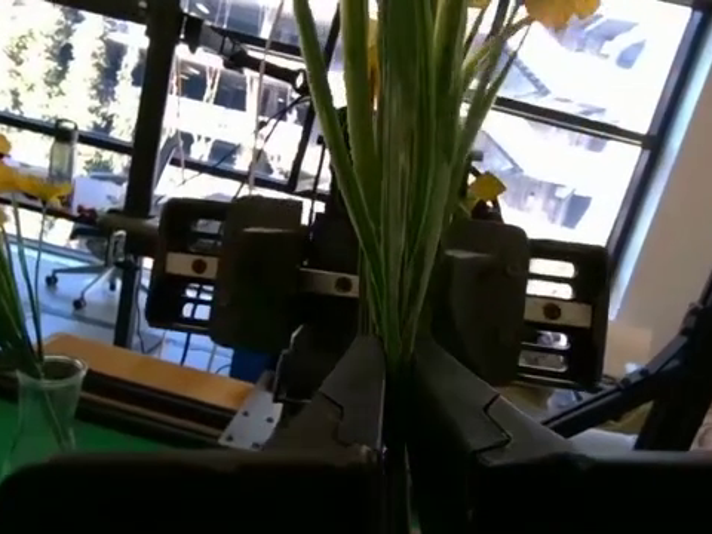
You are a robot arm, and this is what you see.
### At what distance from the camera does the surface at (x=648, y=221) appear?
That's 287.9 centimetres.

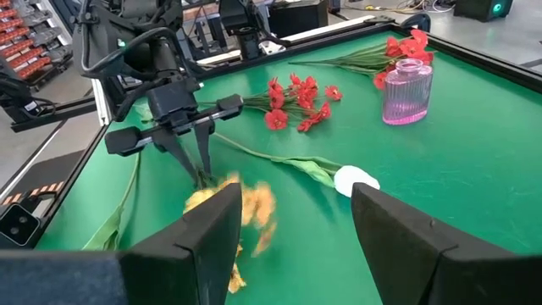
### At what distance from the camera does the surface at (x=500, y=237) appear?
That's 24.6 centimetres.

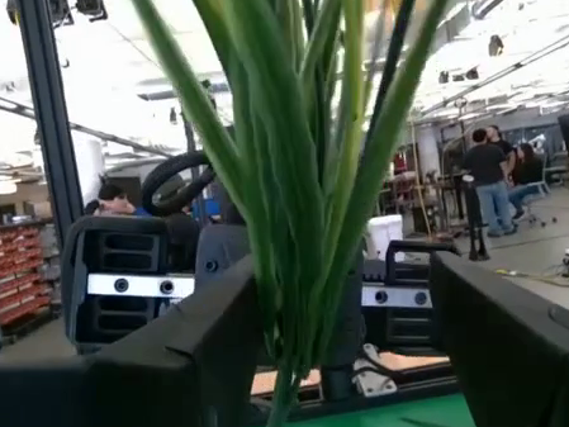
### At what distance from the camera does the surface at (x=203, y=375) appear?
That's 6.5 centimetres.

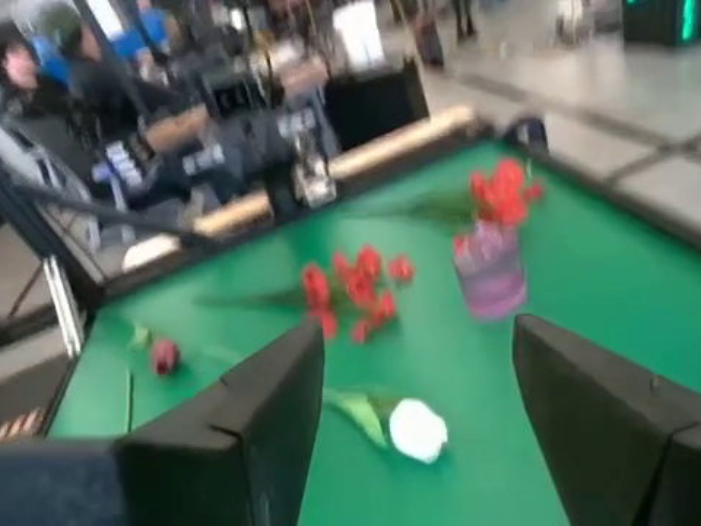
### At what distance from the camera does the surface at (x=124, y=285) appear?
That's 81.7 centimetres.

